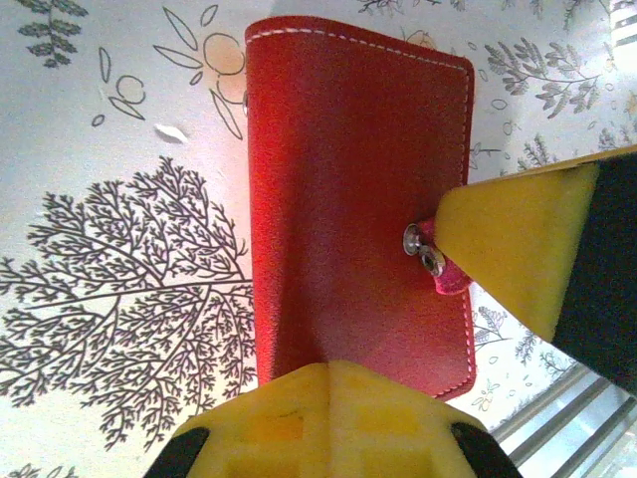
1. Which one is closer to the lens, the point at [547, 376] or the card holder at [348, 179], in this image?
The card holder at [348, 179]
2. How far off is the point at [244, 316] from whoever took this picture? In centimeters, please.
10.0cm
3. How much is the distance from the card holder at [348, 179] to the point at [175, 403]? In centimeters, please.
6.7cm
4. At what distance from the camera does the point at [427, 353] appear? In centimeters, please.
11.3cm
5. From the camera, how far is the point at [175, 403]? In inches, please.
3.6in
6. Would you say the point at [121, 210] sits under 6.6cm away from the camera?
Nope
